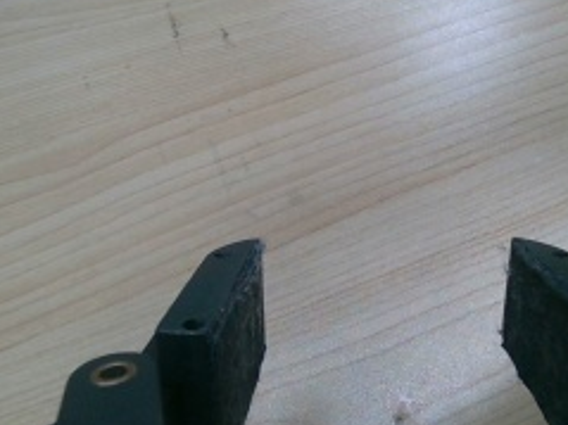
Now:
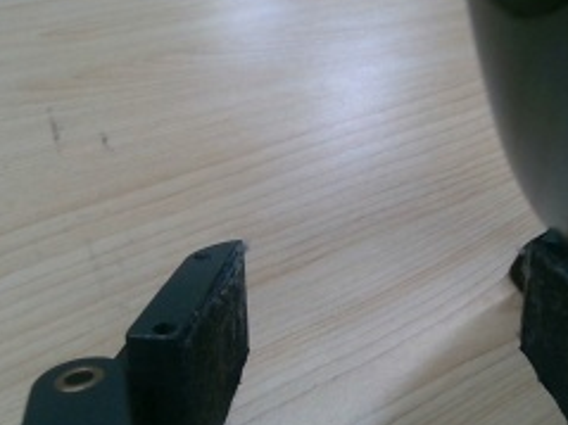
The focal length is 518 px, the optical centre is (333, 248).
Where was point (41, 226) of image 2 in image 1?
[165, 127]
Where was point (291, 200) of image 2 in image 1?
[434, 99]
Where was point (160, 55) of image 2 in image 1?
out of view
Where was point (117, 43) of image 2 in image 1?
out of view
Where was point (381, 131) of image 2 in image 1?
[542, 18]
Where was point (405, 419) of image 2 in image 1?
out of view
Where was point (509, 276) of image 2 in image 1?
out of view
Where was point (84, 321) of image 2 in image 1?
[212, 228]
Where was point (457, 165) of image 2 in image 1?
out of view
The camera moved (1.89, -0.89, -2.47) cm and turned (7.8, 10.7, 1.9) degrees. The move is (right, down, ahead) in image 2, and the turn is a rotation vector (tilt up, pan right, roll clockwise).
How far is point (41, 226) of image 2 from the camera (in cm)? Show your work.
In image 1: (165, 127)
Lens distortion: small
With the camera's turn undone = (165, 127) rotated by (-7.8, -10.7, -1.9) degrees = (52, 200)
Shift in y = 200 − 226 = -26 px
Pixels from centre = 200 − 248 = -48 px
Depth = (focal length × move down − pixels from centre × move ahead) / shift = (518 × (-0.89) − (-48) × (-2.47)) / (-26) = (-461.02 − 118.56) / (-26) = -579.58 / (-26) = 22.3 cm
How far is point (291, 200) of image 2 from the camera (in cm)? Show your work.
In image 1: (434, 99)
Lens distortion: small
With the camera's turn undone = (434, 99) rotated by (-7.8, -10.7, -1.9) degrees = (331, 173)
Shift in x = 331 − 291 = 40 px
Pixels from centre = 331 − 333 = -2 px
Depth = (focal length × move right − pixels from centre × move ahead) / shift = (518 × 1.89 − (-2) × (-2.47)) / 40 = (979.02 − 4.94) / 40 = 974.08 / 40 = 24.4 cm
